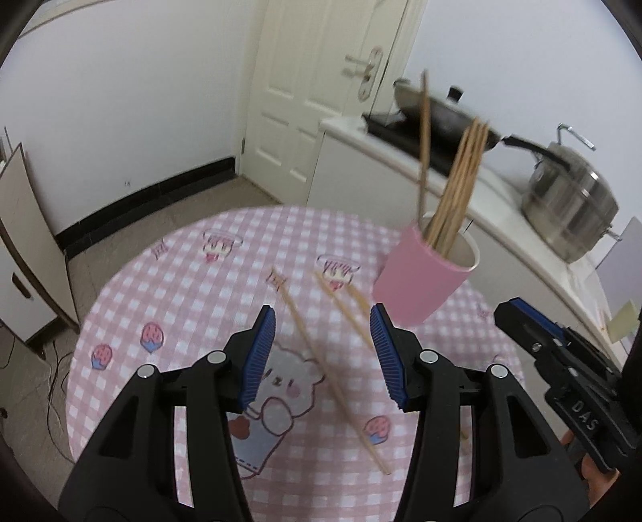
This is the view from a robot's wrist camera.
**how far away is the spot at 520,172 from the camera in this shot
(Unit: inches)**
roughly 25.4in

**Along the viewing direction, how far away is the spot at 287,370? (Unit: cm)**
roughly 20.5cm

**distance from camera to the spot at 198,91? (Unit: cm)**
roughly 108.5cm

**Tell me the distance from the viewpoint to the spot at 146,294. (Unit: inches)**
roughly 8.4in

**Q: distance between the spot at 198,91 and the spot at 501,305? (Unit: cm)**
roughly 157.3cm

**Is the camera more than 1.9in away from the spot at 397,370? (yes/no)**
yes

